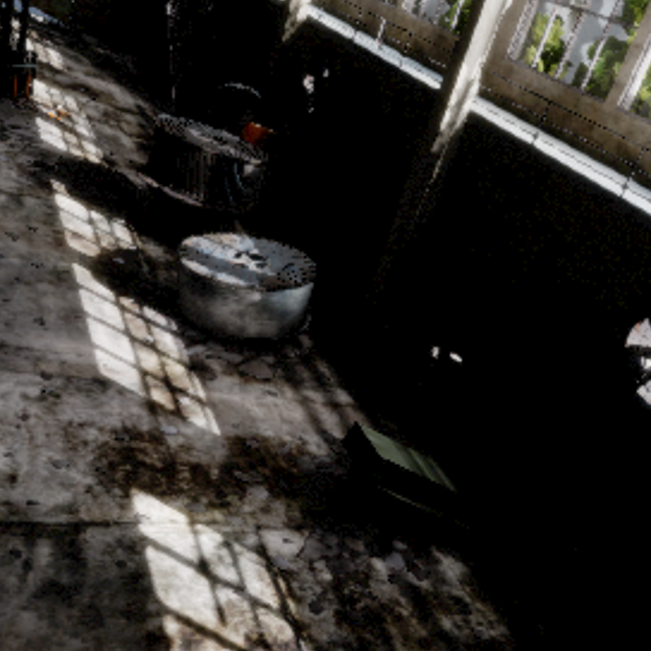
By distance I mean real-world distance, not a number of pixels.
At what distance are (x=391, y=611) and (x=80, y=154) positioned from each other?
13.9m

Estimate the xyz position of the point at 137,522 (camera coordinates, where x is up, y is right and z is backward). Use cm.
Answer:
(-198, -179, -765)

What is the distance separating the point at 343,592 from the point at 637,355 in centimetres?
756

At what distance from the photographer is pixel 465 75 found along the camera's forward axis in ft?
44.1

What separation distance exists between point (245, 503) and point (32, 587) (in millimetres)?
2451

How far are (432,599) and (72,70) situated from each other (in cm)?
2236

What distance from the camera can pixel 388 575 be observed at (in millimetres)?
7899

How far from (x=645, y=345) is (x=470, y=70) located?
18.0 ft

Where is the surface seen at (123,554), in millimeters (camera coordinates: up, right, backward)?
(-2156, -1825, -7190)

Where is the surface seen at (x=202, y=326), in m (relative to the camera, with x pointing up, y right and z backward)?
(-0.13, -1.73, -12.03)

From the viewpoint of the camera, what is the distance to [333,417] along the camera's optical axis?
427 inches

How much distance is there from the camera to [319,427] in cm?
1049

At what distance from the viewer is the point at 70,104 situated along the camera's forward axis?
867 inches

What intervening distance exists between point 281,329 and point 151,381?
244cm

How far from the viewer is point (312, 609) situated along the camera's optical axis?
7114 mm

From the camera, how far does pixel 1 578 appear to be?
6.55 m

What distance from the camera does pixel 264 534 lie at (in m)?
8.01

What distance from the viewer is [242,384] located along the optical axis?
36.0 ft
